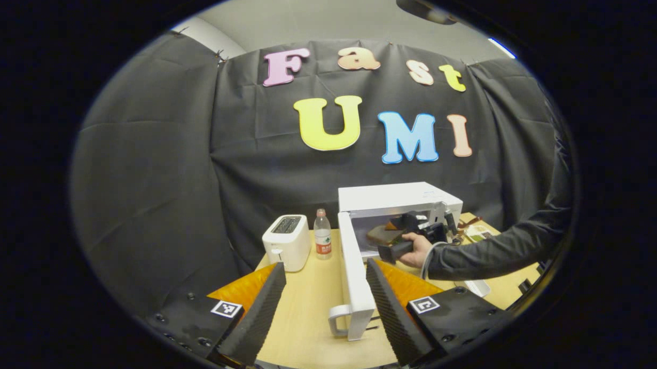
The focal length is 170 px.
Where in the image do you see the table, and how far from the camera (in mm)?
[307, 310], 365 mm

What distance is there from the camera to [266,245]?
510 mm

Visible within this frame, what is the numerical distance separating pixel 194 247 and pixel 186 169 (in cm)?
44.1

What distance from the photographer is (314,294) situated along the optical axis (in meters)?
0.435

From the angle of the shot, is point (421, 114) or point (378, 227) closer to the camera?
point (378, 227)

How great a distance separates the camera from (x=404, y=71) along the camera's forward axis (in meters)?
0.763

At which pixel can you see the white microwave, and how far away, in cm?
(392, 198), 58.7 cm

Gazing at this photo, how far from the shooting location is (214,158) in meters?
0.818

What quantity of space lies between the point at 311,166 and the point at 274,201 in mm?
289

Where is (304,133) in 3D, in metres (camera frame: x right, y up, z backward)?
(-0.121, 0.294, -0.823)

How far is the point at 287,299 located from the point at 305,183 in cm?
61.4

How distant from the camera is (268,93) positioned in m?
0.783

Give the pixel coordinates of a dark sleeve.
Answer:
[505,248]

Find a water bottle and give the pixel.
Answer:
(322, 235)

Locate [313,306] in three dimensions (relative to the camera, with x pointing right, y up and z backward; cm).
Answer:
(-4.0, -40.9, -38.2)

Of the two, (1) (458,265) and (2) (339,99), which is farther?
(2) (339,99)

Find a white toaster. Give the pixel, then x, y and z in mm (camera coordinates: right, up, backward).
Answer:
(287, 242), at (-130, -209, -505)

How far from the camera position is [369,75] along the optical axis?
0.774 m

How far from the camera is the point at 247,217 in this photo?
0.892 m

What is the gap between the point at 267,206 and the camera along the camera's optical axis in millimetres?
877

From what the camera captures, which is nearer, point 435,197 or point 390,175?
point 435,197

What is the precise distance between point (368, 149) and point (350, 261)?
71.4cm
